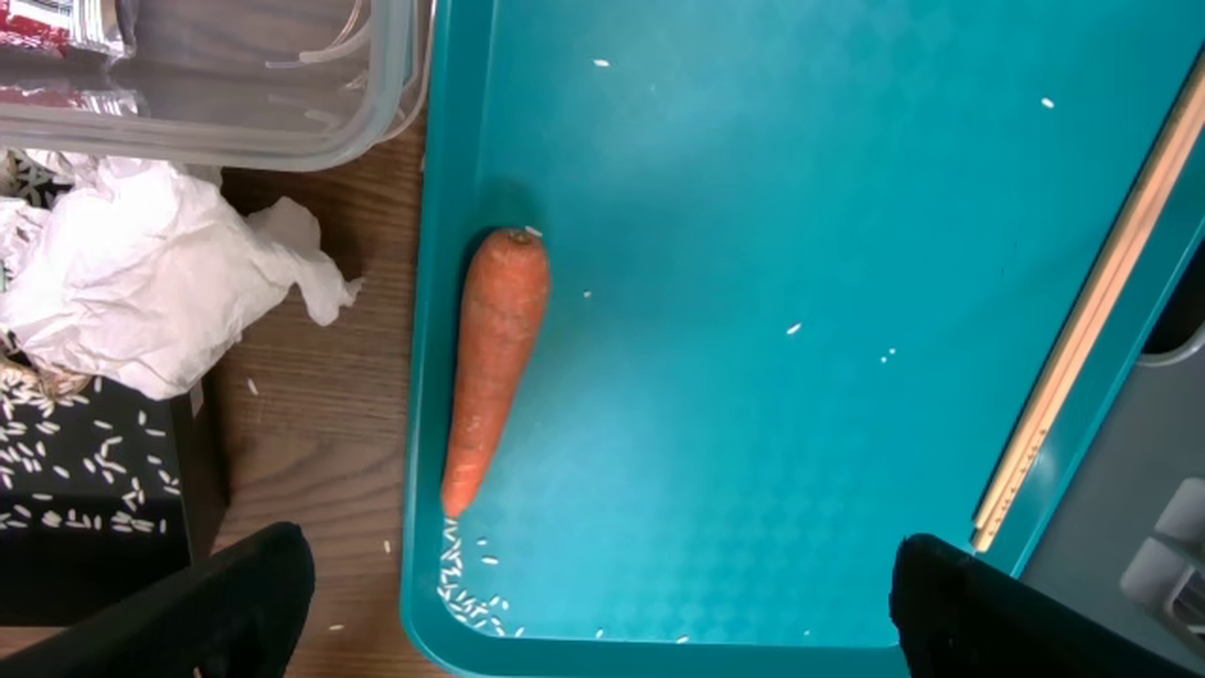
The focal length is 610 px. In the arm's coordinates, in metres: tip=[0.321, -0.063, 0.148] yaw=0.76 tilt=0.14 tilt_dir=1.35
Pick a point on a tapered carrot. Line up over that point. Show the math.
Tapered carrot: pixel (509, 283)
Where the gripper would land: (555, 281)
Offset right in the picture ≈ -0.016 m
Offset up in the picture ≈ 0.007 m
Picture right, in the arm's axes = (cos(yaw), sin(yaw)) = (cos(0.76), sin(0.76)) = (0.725, 0.689)
Picture up, in the arm's axes = (-sin(yaw), cos(yaw)) = (-0.689, 0.725)
Move = offset right * picture right + offset up * picture up = -0.016 * (0.725, 0.689) + 0.007 * (-0.689, 0.725) = (-0.016, -0.006) m
Goal = tip + move = (0.321, -0.063) + (-0.016, -0.006) = (0.305, -0.069) m
Length of the move = sqrt((-0.016)^2 + (-0.006)^2) = 0.017 m
Lined up already (within 0.02 m)? 0.017 < 0.02, so yes
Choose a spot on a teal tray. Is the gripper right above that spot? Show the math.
Teal tray: pixel (818, 179)
Where the gripper would land: (555, 281)
Offset right in the picture ≈ 0.100 m
Offset up in the picture ≈ 0.039 m
Picture right, in the arm's axes = (cos(yaw), sin(yaw)) = (cos(0.76), sin(0.76)) = (0.725, 0.689)
Picture up, in the arm's axes = (-sin(yaw), cos(yaw)) = (-0.689, 0.725)
Move = offset right * picture right + offset up * picture up = 0.100 * (0.725, 0.689) + 0.039 * (-0.689, 0.725) = (0.046, 0.097) m
Goal = tip + move = (0.321, -0.063) + (0.046, 0.097) = (0.367, 0.034) m
Length of the move = sqrt(0.046^2 + 0.097^2) = 0.107 m
Lined up (within 0.02 m)? 0.107 >= 0.02, so no
